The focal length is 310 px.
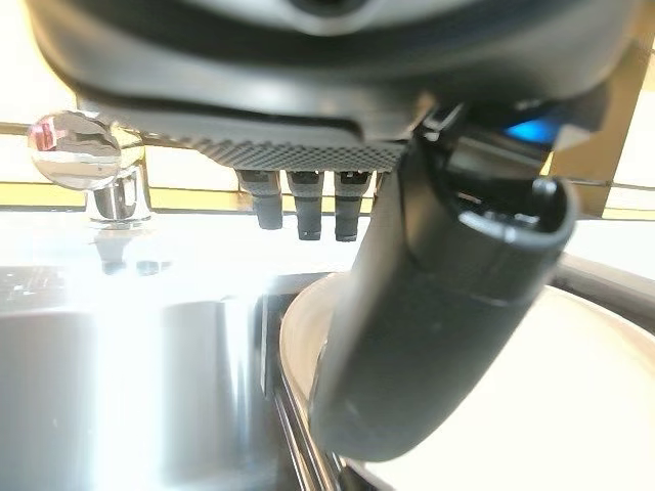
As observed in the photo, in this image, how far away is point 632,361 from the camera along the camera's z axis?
17.6 cm

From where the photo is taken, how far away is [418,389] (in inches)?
2.59

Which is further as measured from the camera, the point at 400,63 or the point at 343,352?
the point at 343,352

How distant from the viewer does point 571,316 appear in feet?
0.669

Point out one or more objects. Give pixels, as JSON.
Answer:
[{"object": "chrome tap knob", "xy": [72, 148]}, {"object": "sink basin", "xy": [124, 380]}]

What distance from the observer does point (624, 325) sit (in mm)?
198

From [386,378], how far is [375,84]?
0.056 m

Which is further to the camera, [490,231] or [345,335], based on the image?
[345,335]

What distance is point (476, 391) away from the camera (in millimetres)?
163

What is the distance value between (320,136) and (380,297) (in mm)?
37

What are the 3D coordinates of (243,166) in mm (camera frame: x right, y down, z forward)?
(-29, -26, 90)

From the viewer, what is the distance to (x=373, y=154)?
0.077m

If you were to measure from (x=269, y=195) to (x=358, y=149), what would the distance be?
0.080 metres

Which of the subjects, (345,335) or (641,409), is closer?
(345,335)

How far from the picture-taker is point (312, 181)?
0.137 meters

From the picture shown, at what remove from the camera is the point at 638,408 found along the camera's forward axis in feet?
0.500

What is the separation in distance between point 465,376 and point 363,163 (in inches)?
2.25

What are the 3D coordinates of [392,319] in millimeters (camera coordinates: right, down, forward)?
(9, 11, 58)
